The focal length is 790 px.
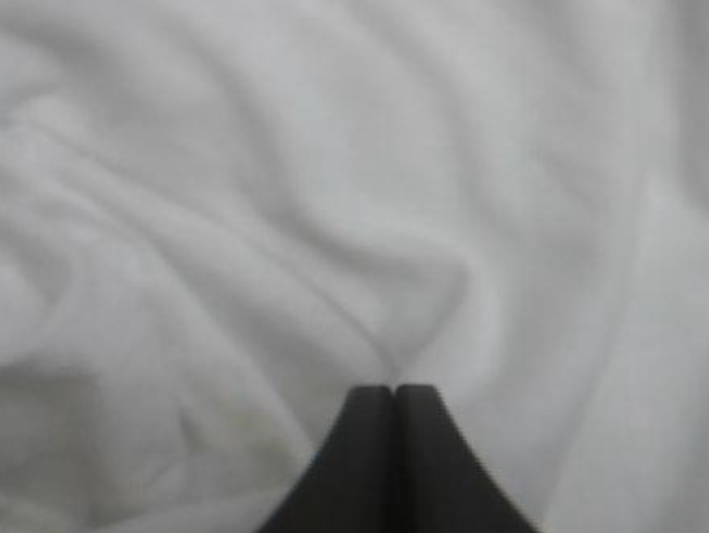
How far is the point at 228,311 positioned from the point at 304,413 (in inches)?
1.08

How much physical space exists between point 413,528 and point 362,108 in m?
0.098

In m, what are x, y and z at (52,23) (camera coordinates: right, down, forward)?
(-0.062, -0.050, 0.164)

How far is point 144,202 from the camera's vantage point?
16.5 centimetres

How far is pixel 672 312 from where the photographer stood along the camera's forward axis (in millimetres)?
164

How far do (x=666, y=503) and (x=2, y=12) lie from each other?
0.172m

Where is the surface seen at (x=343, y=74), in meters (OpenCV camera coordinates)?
(-0.002, -0.040, 0.162)

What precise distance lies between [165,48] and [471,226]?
0.239 ft

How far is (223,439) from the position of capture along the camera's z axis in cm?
17.2

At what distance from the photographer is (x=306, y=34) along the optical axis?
0.528ft

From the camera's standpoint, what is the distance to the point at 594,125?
0.160m

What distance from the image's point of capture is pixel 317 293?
0.544 ft

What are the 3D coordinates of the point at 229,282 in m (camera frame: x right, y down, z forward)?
(-0.026, 0.003, 0.166)

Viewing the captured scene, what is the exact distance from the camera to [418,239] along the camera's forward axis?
0.541 feet

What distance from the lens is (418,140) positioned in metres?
0.163

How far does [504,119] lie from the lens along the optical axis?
0.528 ft

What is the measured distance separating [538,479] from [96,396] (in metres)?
0.094
